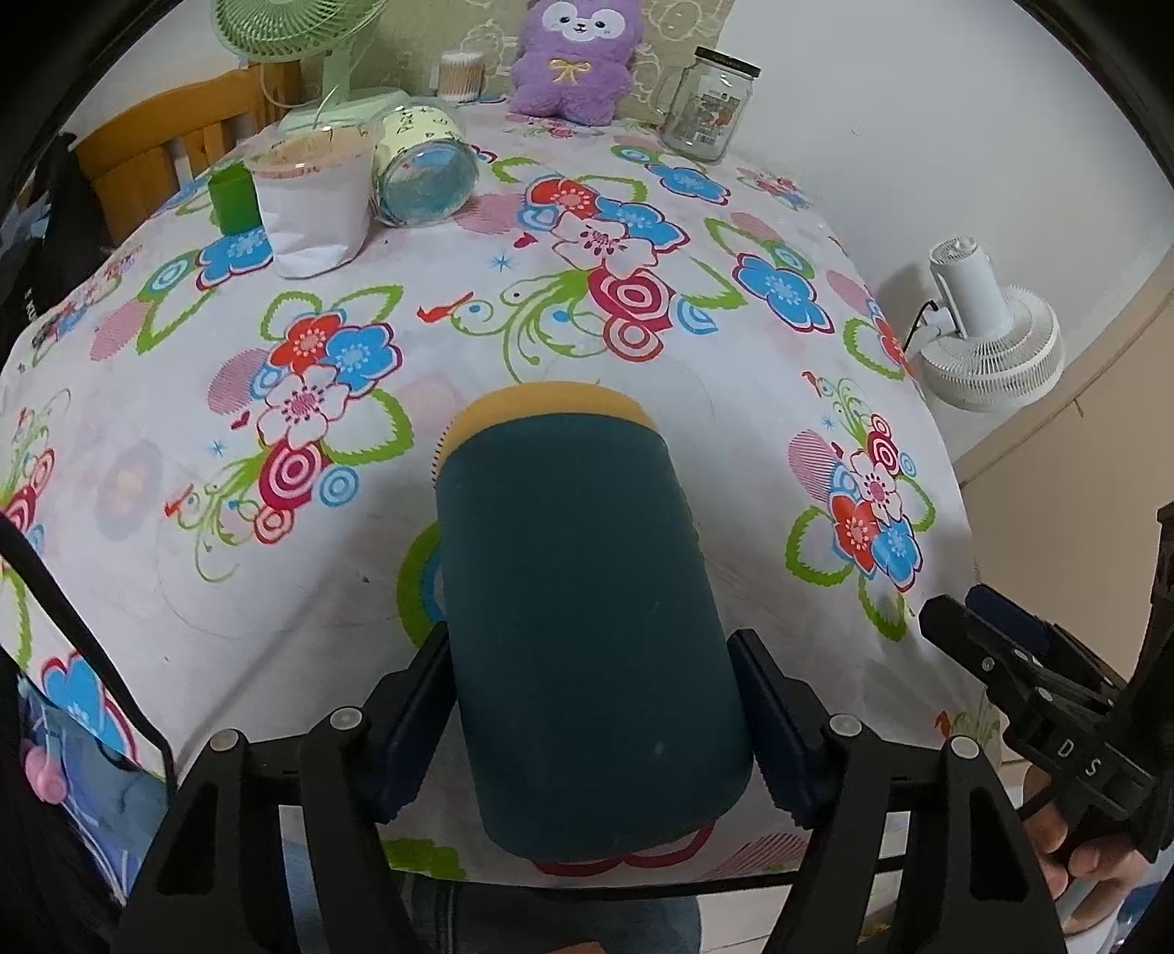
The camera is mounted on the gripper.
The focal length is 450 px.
1. Is the width of the dark teal cup at pixel (587, 630) above 3 cm? True or false?
True.
2. distance from camera to the white paper cup at pixel (312, 213)? Answer in a sentence.
The z-distance from the camera to the white paper cup at pixel (312, 213) is 15.4 cm.
3. The dark teal cup at pixel (587, 630) — depth? Answer in a sentence.
The camera sees the dark teal cup at pixel (587, 630) at a depth of 8.1 cm.
4. Could you tell me how far apart the white paper cup at pixel (312, 213) and the dark teal cup at pixel (587, 630) really are? Answer in a sentence.
The Euclidean distance from the white paper cup at pixel (312, 213) to the dark teal cup at pixel (587, 630) measures 22.9 cm.
